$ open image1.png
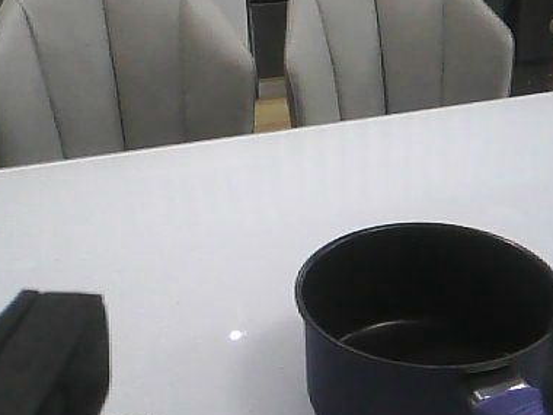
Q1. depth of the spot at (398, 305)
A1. around 53.9 cm

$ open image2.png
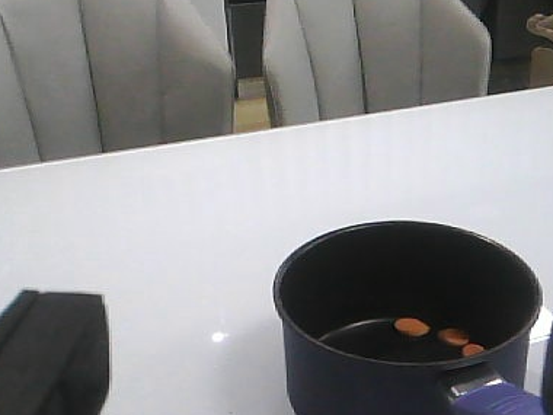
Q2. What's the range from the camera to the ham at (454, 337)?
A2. around 51.9 cm

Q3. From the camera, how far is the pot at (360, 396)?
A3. around 40.4 cm

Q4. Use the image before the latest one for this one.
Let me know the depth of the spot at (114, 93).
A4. around 137.1 cm

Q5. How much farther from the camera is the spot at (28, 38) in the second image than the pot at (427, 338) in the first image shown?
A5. 76.7 cm

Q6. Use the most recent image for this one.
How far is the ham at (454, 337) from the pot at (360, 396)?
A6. around 14.2 cm

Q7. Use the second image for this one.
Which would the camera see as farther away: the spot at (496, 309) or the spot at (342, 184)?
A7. the spot at (342, 184)

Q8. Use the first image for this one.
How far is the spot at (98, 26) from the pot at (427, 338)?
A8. around 102.7 cm

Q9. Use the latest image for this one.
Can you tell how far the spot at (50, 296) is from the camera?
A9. around 10.1 cm

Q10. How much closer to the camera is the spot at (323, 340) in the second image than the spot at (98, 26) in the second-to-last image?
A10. 81.5 cm

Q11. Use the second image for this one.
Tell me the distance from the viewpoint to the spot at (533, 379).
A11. around 48.4 cm

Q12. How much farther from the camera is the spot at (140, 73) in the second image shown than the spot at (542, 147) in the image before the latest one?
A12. 48.5 cm

